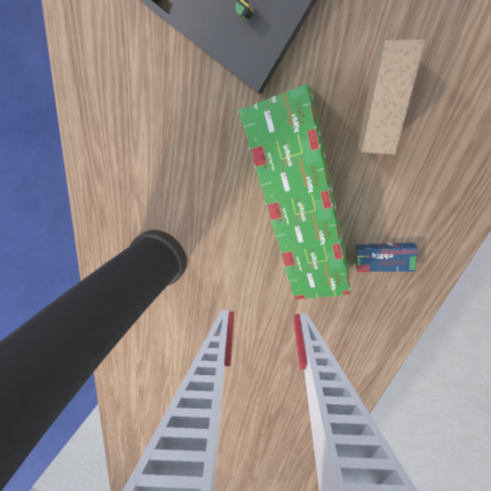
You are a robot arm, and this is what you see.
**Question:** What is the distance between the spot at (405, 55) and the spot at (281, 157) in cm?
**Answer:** 12.0

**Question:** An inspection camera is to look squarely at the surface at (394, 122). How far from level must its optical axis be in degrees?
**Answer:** 90

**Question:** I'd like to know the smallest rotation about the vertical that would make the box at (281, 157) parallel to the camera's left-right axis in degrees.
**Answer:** 72

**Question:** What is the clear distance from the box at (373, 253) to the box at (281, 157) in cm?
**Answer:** 0.9

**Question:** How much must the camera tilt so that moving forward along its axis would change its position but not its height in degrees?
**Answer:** 60

